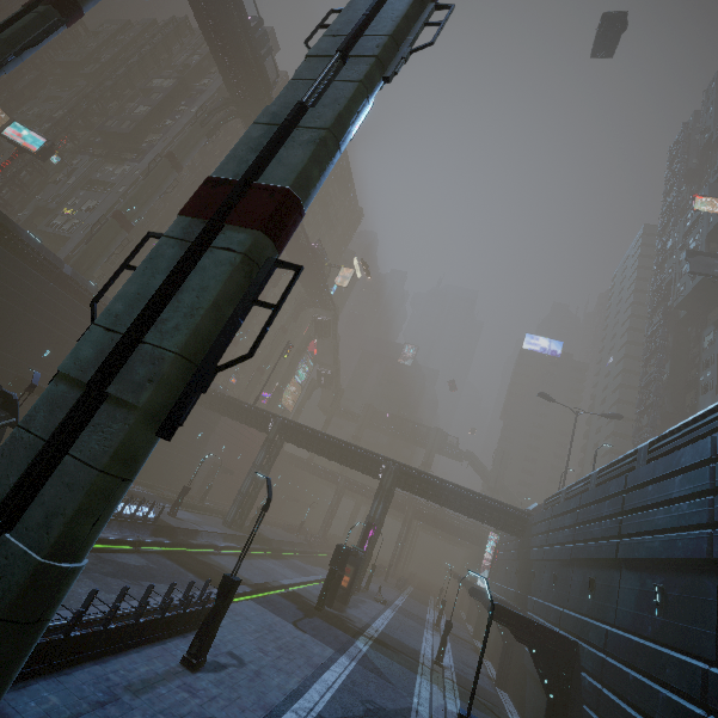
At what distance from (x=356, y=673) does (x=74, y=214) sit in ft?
163

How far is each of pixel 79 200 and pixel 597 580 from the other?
57.3m

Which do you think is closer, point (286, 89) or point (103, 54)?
point (286, 89)

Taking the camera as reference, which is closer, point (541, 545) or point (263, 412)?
point (541, 545)

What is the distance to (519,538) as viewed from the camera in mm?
35766

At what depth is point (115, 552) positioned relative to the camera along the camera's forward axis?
2127 cm

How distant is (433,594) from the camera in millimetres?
70825

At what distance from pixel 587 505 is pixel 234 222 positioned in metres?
22.6

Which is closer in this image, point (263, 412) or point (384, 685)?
point (384, 685)

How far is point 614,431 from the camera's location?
63.9 metres

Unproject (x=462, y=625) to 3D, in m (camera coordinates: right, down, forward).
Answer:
(12.72, 32.76, 48.12)

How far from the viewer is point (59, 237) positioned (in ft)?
136

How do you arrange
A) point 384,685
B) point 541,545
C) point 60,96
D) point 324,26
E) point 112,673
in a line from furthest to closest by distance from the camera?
point 60,96, point 541,545, point 384,685, point 324,26, point 112,673

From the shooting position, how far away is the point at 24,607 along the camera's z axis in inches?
178

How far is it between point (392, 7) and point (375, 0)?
495 mm

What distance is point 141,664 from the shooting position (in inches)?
414

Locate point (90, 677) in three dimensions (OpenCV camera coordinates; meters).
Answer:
(-6.35, 7.50, 9.12)

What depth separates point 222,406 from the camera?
44.6 m

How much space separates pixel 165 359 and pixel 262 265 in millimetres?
2235

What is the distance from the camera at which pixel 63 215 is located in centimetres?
4207

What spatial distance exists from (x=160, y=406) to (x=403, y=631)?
104ft

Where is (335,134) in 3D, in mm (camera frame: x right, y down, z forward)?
(-504, -4628, 7741)

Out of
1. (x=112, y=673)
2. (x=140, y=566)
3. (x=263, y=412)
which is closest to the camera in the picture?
(x=112, y=673)
